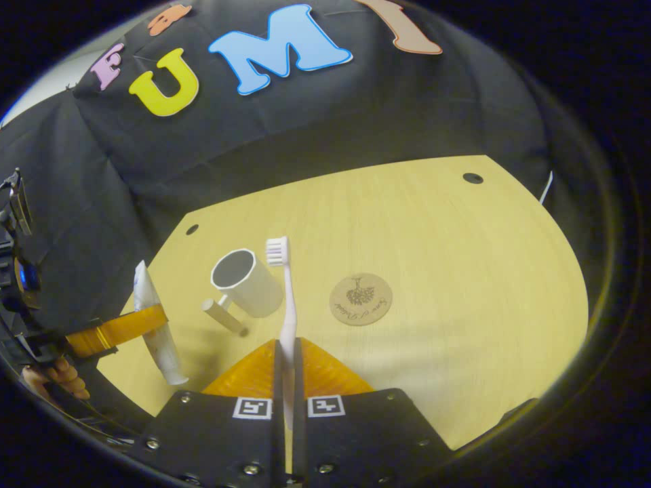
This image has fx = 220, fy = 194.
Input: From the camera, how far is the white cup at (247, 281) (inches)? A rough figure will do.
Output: 9 inches.
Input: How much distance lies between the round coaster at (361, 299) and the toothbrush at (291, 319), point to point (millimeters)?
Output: 164 millimeters.
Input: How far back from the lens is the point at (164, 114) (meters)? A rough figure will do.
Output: 0.48 meters.
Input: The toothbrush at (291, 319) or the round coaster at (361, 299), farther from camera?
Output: The round coaster.
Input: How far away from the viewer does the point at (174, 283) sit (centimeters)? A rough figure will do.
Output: 41 centimeters.
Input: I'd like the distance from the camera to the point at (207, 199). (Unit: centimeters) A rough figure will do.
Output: 78 centimeters.
